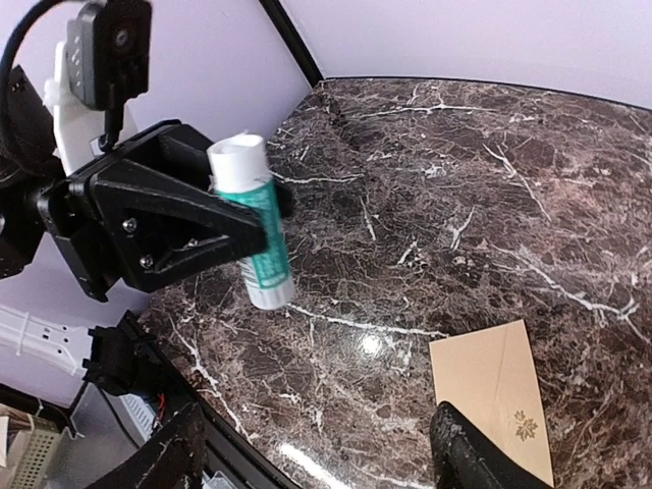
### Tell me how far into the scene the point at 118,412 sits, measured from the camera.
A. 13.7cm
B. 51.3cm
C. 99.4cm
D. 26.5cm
B. 51.3cm

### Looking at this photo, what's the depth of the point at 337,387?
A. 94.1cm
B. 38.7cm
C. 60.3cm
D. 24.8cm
B. 38.7cm

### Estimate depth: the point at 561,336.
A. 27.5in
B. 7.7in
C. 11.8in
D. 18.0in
C. 11.8in

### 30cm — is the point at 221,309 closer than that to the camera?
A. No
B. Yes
A. No

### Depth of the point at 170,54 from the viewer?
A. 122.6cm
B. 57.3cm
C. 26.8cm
B. 57.3cm

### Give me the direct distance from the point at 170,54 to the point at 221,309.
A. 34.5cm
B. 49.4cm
B. 49.4cm

